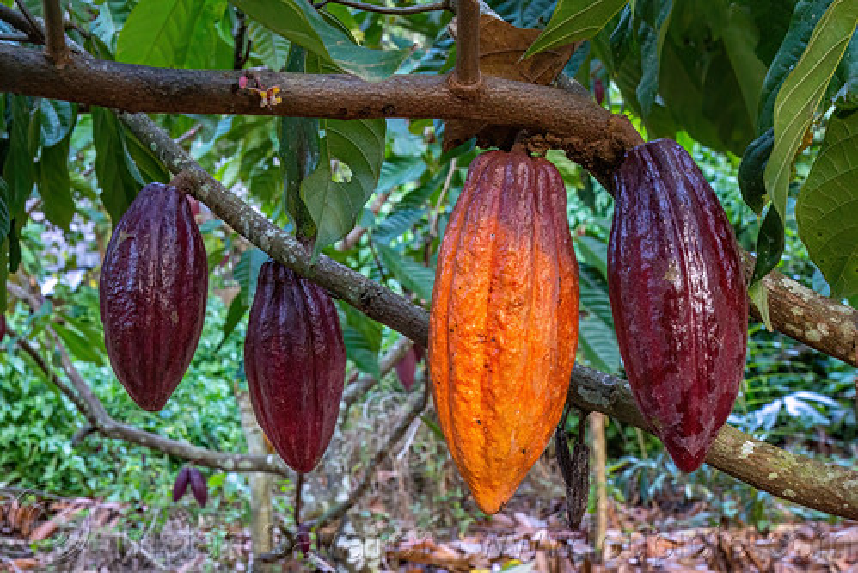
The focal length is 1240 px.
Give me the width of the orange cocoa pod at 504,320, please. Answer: 8.0 centimeters wide.
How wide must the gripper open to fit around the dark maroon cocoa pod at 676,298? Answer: Best guess: 7.5 centimeters.
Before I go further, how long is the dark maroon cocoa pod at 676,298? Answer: Maybe 18.4 centimeters.
